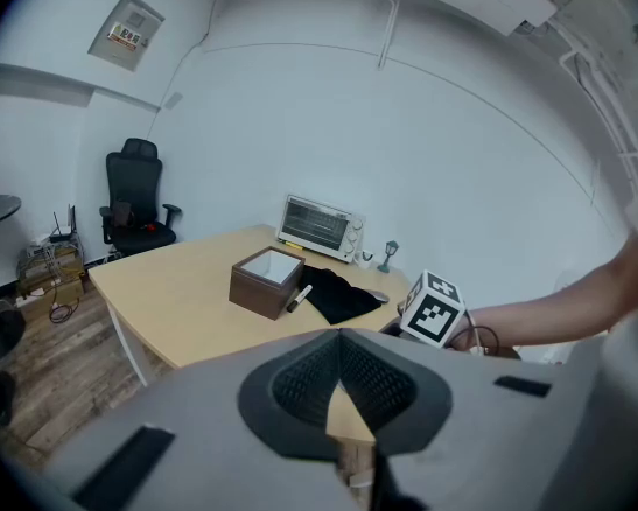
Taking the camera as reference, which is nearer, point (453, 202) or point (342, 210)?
point (342, 210)

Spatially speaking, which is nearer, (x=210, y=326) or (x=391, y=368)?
(x=391, y=368)

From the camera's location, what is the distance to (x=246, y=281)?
0.38m

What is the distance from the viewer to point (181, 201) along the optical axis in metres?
1.28

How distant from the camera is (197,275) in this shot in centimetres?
45.1

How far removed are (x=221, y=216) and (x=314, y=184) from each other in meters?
0.76

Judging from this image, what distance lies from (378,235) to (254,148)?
3.341 feet

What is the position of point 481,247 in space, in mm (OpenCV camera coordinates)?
(1119, -32, 934)

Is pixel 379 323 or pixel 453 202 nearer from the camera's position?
pixel 379 323

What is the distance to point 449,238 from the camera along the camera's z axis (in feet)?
3.17

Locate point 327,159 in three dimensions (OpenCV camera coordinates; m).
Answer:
(0.043, -0.595, 0.990)

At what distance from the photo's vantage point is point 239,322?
1.186 feet

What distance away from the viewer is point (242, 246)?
734mm

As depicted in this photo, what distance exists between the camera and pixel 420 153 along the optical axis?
34.22 inches

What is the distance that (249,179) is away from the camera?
1119 mm

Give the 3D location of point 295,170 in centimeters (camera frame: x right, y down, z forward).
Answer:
(-15.6, -53.8, 104.6)

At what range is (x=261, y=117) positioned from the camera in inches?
38.79

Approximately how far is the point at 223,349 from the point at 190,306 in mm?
139

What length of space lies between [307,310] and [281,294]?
0.12 metres

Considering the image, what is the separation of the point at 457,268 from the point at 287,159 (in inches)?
54.10

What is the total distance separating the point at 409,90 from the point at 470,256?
1.20 m

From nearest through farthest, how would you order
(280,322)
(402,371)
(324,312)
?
(402,371) → (280,322) → (324,312)

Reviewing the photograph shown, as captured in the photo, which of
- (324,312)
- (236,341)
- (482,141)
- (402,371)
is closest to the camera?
(402,371)
